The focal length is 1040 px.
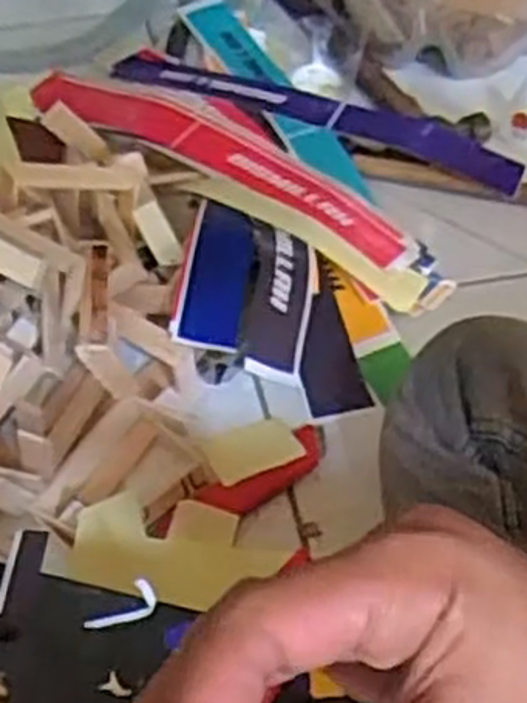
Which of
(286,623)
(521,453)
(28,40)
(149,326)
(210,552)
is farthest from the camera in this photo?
(28,40)

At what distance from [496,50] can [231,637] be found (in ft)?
2.639

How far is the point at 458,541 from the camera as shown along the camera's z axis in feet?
0.708

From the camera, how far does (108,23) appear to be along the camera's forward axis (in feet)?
3.093

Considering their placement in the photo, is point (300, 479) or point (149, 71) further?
point (149, 71)

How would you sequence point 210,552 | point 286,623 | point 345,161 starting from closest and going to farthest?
point 286,623 → point 210,552 → point 345,161

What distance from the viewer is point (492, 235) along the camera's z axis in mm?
819

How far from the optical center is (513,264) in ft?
2.641

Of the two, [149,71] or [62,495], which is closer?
[62,495]

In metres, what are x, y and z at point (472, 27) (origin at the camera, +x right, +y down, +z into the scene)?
(0.169, -0.262, 0.891)

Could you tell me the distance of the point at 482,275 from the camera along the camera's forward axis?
31.38 inches

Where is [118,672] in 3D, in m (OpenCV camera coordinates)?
(-0.064, 0.142, 0.445)

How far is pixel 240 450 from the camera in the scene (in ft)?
2.232

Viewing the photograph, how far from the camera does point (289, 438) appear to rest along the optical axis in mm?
686

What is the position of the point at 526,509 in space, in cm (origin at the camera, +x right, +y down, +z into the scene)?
(13.6, 8.2, 53.9)

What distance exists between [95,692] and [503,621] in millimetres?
277

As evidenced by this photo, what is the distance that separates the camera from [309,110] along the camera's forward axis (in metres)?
0.867

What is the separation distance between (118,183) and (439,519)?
1.892 feet

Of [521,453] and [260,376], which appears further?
[260,376]

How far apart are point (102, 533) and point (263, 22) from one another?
0.548 metres

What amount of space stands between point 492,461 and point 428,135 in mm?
380

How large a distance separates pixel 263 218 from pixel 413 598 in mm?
575

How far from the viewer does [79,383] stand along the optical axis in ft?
2.274
